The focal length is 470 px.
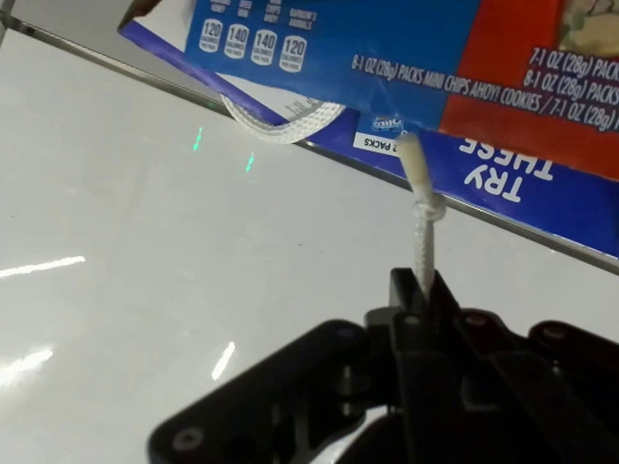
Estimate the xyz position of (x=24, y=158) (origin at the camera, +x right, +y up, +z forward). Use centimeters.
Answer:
(-21.6, 5.6, 37.1)

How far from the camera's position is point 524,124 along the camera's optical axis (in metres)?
0.157

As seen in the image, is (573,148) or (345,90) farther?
(345,90)

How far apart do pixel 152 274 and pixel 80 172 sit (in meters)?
0.095

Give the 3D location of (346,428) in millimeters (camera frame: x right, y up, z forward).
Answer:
(10, -51, 122)

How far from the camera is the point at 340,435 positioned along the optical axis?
0.392ft

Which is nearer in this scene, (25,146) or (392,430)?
(392,430)

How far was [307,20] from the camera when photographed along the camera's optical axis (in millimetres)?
184

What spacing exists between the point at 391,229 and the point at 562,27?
0.229 m

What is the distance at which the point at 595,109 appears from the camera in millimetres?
145

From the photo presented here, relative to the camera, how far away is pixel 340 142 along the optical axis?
349 millimetres

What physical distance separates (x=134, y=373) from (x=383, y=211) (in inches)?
9.37

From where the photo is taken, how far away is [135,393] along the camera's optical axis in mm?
389

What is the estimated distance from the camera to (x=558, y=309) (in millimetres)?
369

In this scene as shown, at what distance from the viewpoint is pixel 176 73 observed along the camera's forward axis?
362 mm

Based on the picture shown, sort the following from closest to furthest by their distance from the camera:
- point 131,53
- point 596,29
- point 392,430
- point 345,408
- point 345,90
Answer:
point 392,430
point 345,408
point 596,29
point 345,90
point 131,53

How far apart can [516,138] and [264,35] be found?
0.103m

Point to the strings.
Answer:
[425,243]
